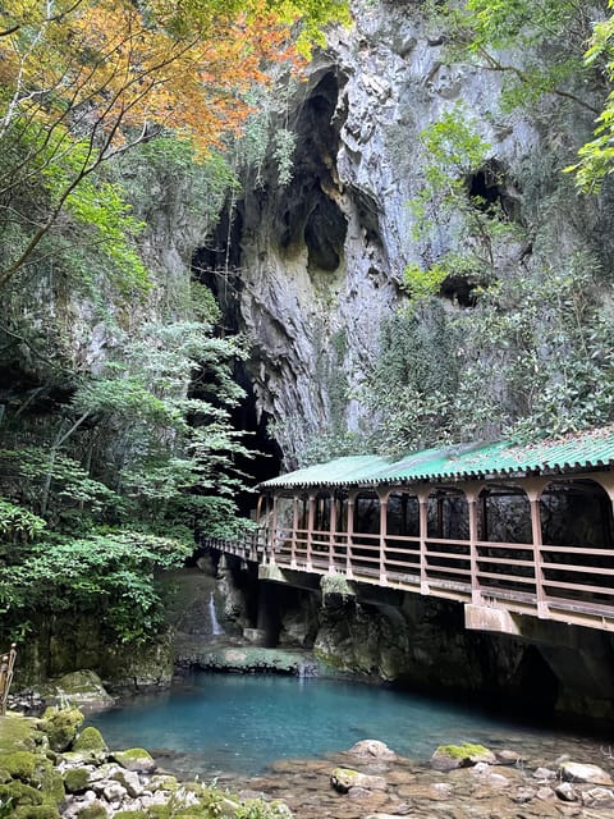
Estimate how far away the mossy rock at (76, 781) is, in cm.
556.6
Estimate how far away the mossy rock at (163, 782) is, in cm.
601.2
